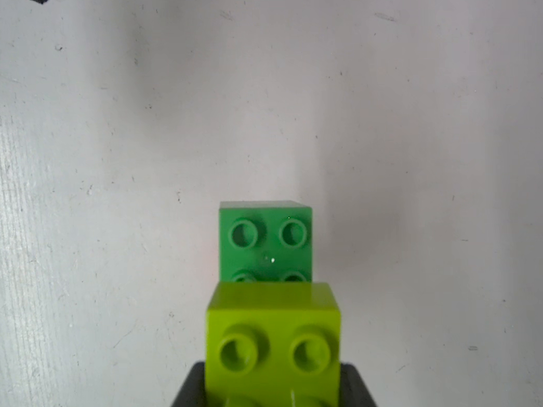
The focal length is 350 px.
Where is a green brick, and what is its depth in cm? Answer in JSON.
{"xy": [274, 325], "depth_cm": 7.9}
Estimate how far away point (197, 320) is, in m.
0.248
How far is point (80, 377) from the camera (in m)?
0.237
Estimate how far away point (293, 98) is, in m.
0.257
